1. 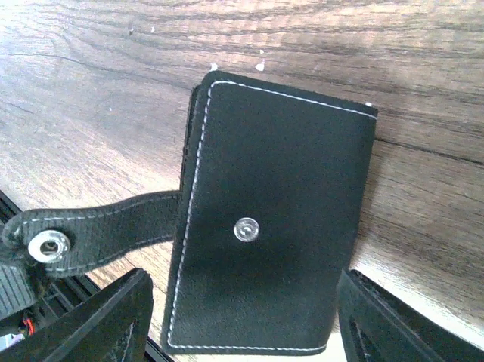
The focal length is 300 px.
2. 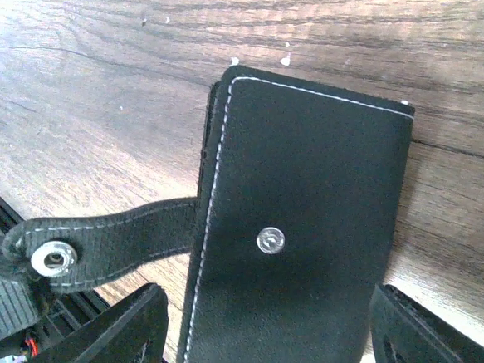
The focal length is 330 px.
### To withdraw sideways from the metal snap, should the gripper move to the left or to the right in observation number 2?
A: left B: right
B

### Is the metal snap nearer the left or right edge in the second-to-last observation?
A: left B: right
A

